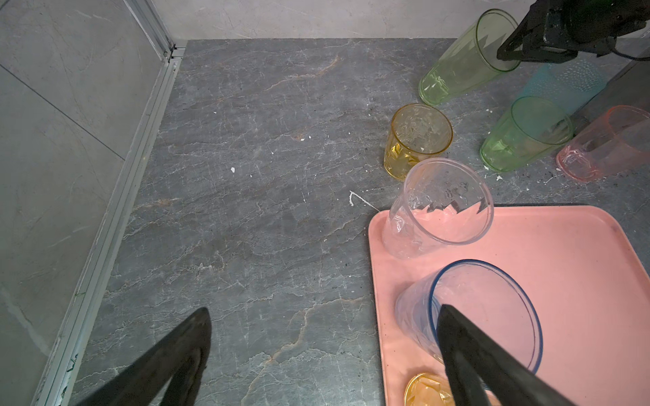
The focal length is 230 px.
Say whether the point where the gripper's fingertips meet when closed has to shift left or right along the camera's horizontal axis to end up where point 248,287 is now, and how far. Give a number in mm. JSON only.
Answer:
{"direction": "left", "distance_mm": 104}

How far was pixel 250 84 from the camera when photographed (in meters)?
0.466

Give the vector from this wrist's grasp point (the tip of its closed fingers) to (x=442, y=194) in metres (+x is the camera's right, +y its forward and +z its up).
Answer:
(0.136, 0.168, 0.049)

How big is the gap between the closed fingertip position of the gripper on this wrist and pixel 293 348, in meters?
0.235

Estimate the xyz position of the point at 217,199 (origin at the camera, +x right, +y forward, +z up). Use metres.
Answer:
(-0.172, 0.364, -0.009)

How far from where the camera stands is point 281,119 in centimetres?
43.0

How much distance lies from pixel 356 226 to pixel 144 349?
31.2 centimetres

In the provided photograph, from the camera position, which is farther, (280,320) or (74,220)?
(74,220)

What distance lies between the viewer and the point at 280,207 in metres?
0.360

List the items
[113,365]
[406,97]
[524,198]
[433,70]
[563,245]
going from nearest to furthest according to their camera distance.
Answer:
[113,365]
[563,245]
[524,198]
[433,70]
[406,97]

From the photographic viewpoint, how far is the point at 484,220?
210mm

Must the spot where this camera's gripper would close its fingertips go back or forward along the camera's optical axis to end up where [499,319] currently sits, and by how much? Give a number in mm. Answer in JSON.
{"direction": "forward", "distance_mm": 106}

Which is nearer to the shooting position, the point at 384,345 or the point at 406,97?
the point at 384,345

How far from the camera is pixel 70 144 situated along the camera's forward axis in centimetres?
34.8

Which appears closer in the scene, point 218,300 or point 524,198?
point 218,300

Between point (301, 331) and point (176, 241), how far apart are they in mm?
219

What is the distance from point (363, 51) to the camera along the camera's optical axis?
1.670 ft

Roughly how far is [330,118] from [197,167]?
24.9cm

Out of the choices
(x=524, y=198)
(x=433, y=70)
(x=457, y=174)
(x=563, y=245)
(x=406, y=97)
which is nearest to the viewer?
(x=457, y=174)

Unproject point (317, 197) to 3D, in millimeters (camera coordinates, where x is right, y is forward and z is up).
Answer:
(-12, 367, -6)

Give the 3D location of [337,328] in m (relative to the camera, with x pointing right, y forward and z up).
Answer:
(0.017, 0.294, -0.164)

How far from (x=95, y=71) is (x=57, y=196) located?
0.207 m

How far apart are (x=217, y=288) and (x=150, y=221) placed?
150 millimetres

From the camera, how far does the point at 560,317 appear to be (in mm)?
300

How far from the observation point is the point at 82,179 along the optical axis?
1.202 ft

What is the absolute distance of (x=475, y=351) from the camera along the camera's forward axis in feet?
0.229

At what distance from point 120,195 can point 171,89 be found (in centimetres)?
21.5
